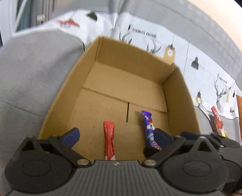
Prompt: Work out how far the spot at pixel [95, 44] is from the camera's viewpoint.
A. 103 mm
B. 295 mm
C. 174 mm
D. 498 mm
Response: B

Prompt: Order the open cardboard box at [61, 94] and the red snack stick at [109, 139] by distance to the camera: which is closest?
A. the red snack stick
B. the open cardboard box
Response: B

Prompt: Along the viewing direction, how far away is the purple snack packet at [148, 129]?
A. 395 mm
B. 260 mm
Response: B

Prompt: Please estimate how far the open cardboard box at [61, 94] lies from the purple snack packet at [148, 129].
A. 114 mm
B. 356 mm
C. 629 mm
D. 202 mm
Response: D

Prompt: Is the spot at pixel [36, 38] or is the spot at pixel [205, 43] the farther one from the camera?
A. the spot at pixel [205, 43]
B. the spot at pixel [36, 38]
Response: A

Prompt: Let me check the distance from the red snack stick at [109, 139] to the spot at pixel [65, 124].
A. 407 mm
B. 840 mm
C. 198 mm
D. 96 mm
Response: D

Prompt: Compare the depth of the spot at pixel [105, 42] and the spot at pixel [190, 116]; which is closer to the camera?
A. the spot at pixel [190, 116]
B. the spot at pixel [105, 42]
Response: A

